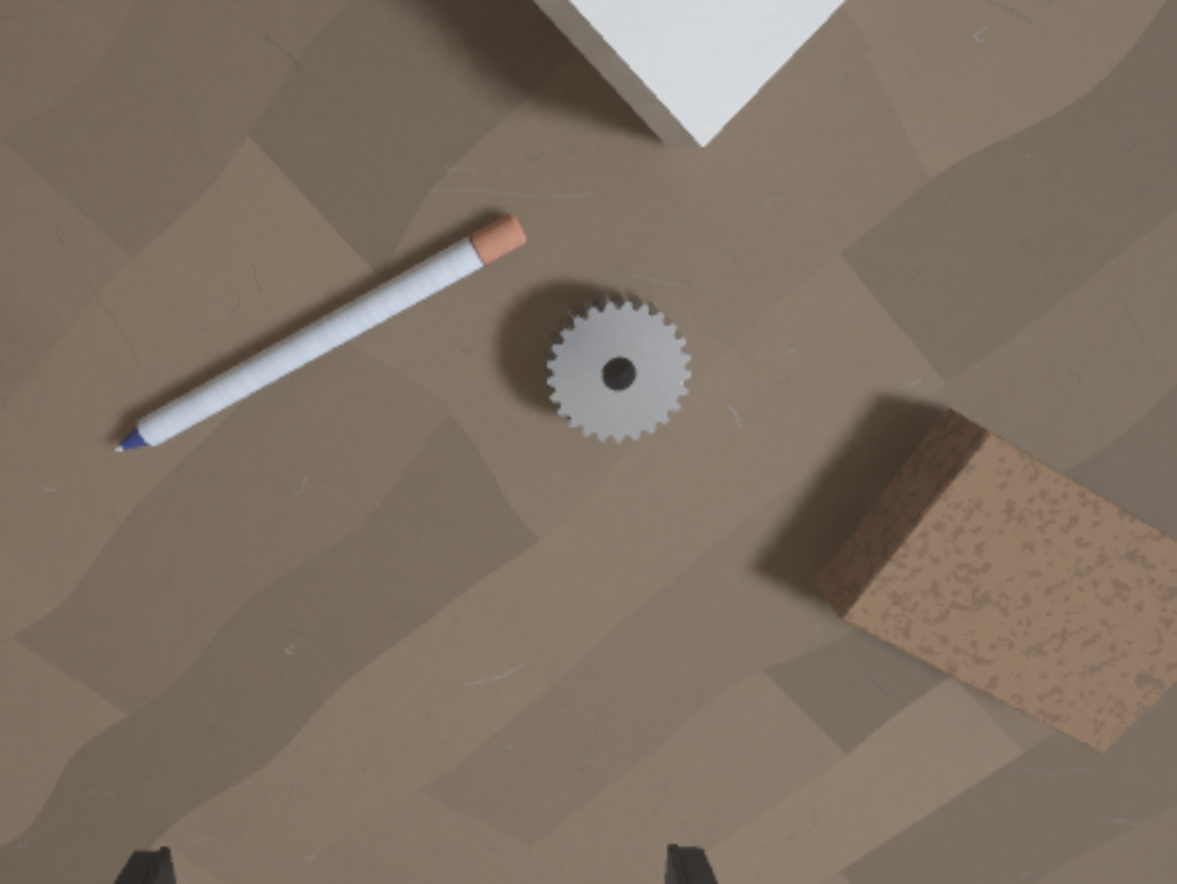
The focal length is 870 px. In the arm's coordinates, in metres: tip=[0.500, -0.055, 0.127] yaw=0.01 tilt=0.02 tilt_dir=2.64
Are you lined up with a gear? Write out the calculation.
Gear: pixel (628, 388)
Spot straight below the gripper: (470, 447)
Error right in the image: about 0.048 m
Error up in the image: about 0.025 m
Image right, in the arm's axes = (cos(yaw), sin(yaw)) = (cos(0.01), sin(0.01)) = (1.000, 0.010)
Image up, in the arm's axes = (-sin(yaw), cos(yaw)) = (-0.010, 1.000)
Move = error right * image right + error up * image up = 0.048 * (1.000, 0.010) + 0.025 * (-0.010, 1.000) = (0.048, 0.025) m
New position = tip + move = (0.500, -0.055) + (0.048, 0.025) = (0.548, -0.030) m
Distance to move = sqrt(0.048^2 + 0.025^2) = 0.054 m
Lined up (within 0.02 m)? 0.054 >= 0.02, so no
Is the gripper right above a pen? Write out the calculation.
Pen: pixel (329, 332)
Spot straight below the gripper: (470, 447)
Error right in the image: about -0.042 m
Error up in the image: about 0.039 m
Image right, in the arm's axes = (cos(yaw), sin(yaw)) = (cos(0.01), sin(0.01)) = (1.000, 0.010)
Image up, in the arm's axes = (-sin(yaw), cos(yaw)) = (-0.010, 1.000)
Move = error right * image right + error up * image up = -0.042 * (1.000, 0.010) + 0.039 * (-0.010, 1.000) = (-0.042, 0.039) m
New position = tip + move = (0.500, -0.055) + (-0.042, 0.039) = (0.458, -0.016) m
Distance to move = sqrt((-0.042)^2 + 0.039^2) = 0.057 m
Lined up (within 0.02 m)? 0.057 >= 0.02, so no
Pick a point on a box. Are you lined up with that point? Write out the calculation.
Box: pixel (1028, 586)
Spot straight below the gripper: (470, 447)
Error right in the image: about 0.175 m
Error up in the image: about -0.037 m
Image right, in the arm's axes = (cos(yaw), sin(yaw)) = (cos(0.01), sin(0.01)) = (1.000, 0.010)
Image up, in the arm's axes = (-sin(yaw), cos(yaw)) = (-0.010, 1.000)
Move = error right * image right + error up * image up = 0.175 * (1.000, 0.010) + (-0.037) * (-0.010, 1.000) = (0.175, -0.035) m
New position = tip + move = (0.500, -0.055) + (0.175, -0.035) = (0.675, -0.090) m
Distance to move = sqrt(0.175^2 + (-0.035)^2) = 0.178 m
Lined up (within 0.02 m)? 0.178 >= 0.02, so no
